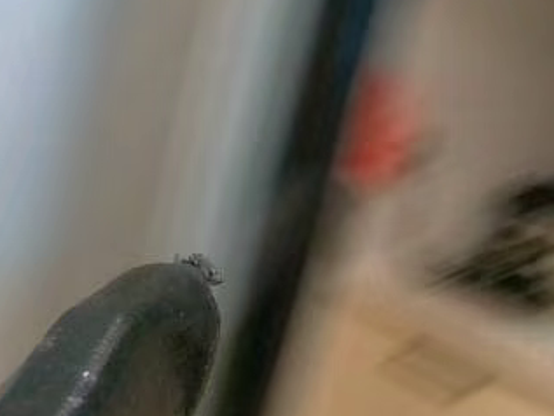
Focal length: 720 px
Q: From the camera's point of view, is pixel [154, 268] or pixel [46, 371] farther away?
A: Pixel [154, 268] is the more distant one.
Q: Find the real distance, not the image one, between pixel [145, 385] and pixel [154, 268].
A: ~1 inch
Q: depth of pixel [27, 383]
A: Depth: 3 inches.
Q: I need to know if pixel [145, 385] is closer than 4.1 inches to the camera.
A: Yes.
